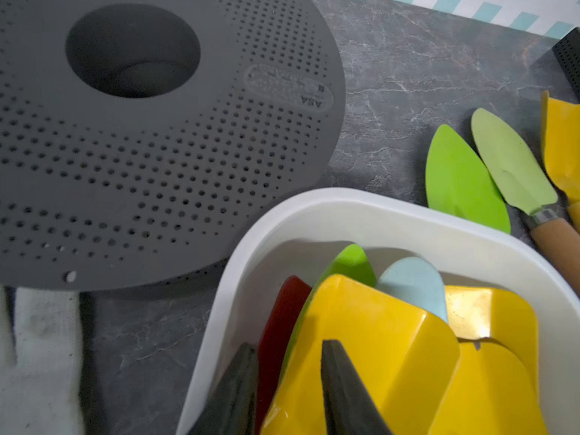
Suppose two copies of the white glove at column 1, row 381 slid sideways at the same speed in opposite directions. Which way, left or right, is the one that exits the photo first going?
left
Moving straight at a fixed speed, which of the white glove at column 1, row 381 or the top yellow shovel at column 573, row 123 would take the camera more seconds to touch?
the top yellow shovel
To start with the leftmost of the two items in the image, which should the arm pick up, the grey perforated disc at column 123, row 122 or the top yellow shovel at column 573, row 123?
the grey perforated disc
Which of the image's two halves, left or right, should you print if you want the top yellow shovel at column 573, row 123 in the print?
right
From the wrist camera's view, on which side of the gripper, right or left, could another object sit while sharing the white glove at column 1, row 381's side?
left
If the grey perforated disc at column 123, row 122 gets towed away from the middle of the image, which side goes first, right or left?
left
